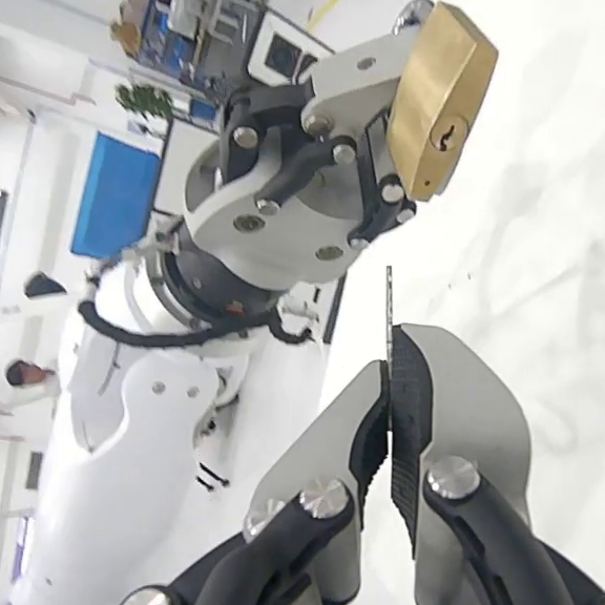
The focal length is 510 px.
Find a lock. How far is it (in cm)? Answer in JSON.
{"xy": [439, 101], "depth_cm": 16.0}
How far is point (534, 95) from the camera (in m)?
0.349
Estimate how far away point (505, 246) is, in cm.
35.9
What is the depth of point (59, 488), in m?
0.311
